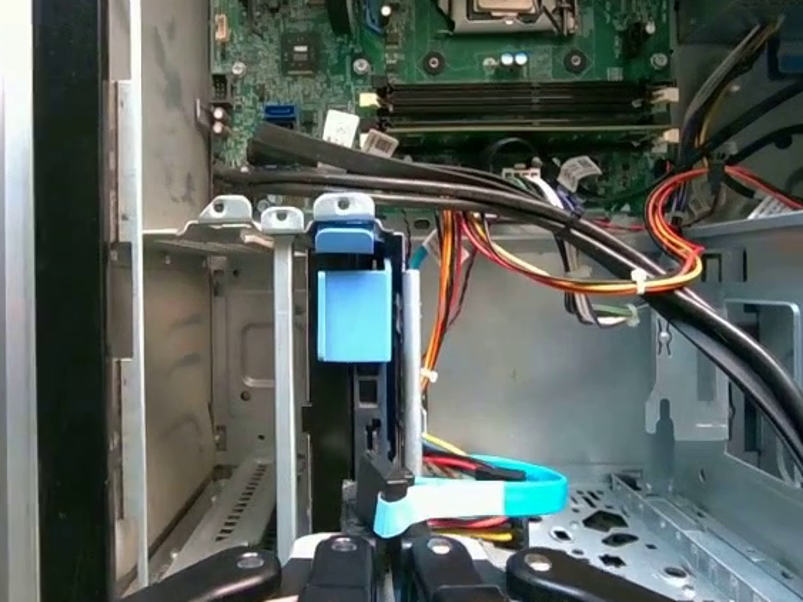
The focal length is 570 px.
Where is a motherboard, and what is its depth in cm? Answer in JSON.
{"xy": [462, 40], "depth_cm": 29.9}
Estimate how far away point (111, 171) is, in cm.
15.2
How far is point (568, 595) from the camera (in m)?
0.096
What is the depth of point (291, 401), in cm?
16.6
